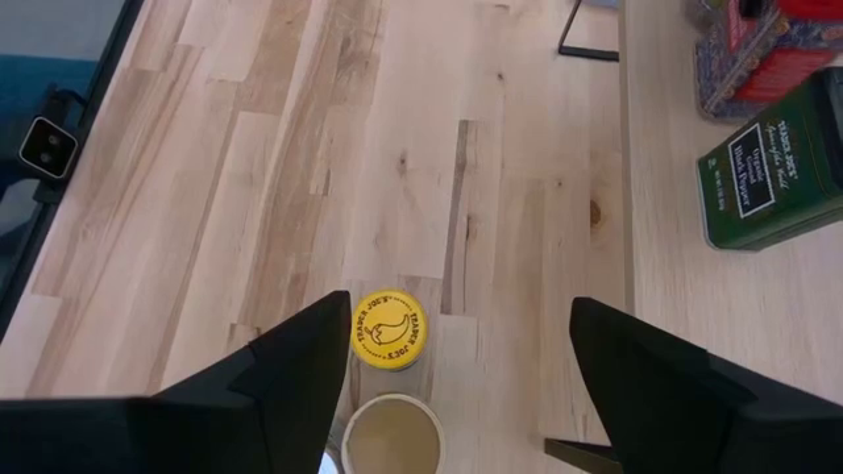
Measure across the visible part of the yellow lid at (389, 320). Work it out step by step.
Actual size ≈ 4.7 cm
Endpoints: (389, 290), (389, 369)
Size in the image = 369 - 290 = 79 px
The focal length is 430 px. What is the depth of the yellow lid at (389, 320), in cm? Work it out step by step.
Distance = focal length · actual size / size in the image = 430 · 4.7 / 79 = 25.6 cm
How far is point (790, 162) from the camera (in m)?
0.188
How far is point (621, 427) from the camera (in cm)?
8.4
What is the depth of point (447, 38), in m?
0.464
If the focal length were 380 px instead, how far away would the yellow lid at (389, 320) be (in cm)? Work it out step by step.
Distance = focal length · actual size / size in the image = 380 · 4.7 / 79 = 22.6 cm
